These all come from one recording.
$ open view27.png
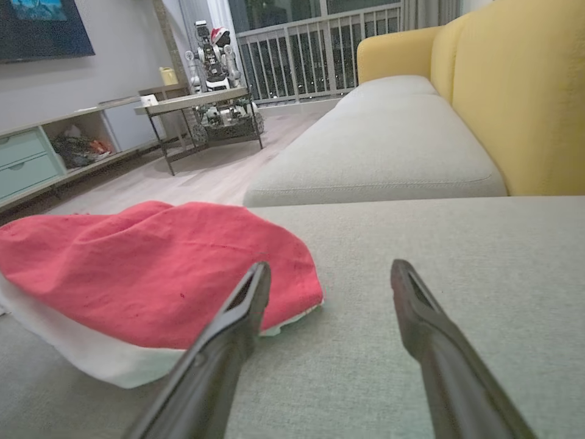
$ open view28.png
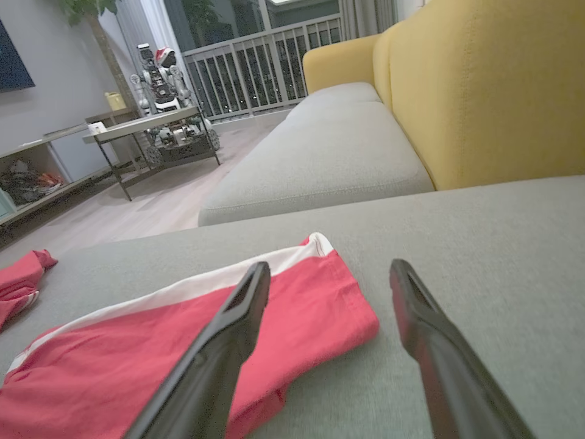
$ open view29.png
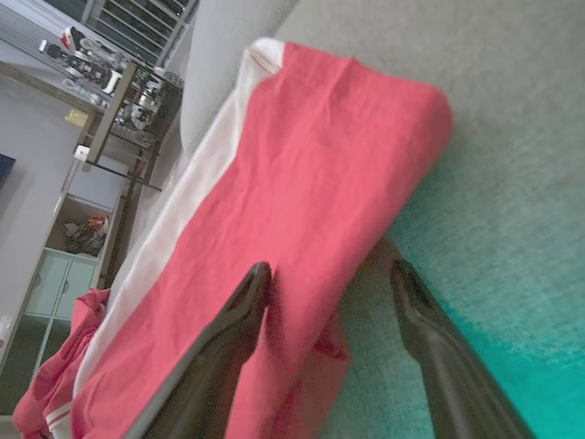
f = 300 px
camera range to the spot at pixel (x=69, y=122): 2.7 m
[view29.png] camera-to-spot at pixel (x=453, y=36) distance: 0.1 m
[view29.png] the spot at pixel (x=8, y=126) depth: 2.4 m
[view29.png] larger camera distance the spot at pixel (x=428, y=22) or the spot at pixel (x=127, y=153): the spot at pixel (x=127, y=153)
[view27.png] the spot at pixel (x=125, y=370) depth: 0.2 m
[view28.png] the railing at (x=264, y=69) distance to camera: 3.3 m
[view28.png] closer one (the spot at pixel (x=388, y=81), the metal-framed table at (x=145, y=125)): the spot at pixel (x=388, y=81)
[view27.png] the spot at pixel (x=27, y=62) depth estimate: 2.0 m
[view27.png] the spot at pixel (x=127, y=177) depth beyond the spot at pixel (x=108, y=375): 2.1 m
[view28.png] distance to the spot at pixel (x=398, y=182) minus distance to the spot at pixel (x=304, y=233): 0.2 m
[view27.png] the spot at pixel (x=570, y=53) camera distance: 0.3 m
